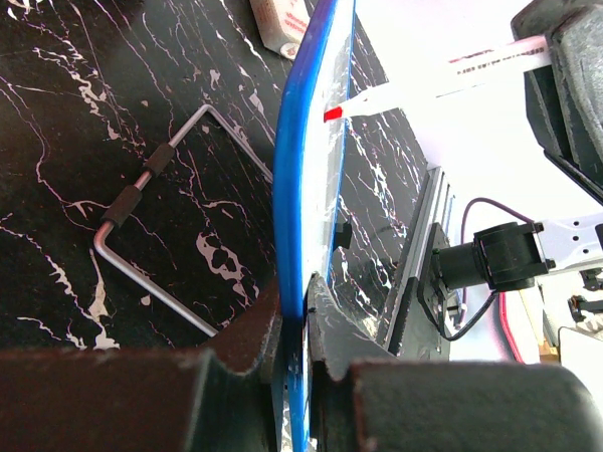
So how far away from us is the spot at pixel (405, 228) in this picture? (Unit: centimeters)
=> It's roughly 56.0 cm from the lens.
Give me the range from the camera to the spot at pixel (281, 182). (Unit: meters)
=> It's roughly 0.080 m from the lens.
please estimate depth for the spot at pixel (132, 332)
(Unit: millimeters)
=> It's roughly 197 mm from the lens.
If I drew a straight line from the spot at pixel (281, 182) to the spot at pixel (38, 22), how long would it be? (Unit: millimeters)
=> They're about 212 mm apart.
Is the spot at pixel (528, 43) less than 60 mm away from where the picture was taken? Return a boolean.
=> false
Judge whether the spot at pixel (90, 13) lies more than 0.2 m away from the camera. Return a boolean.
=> true
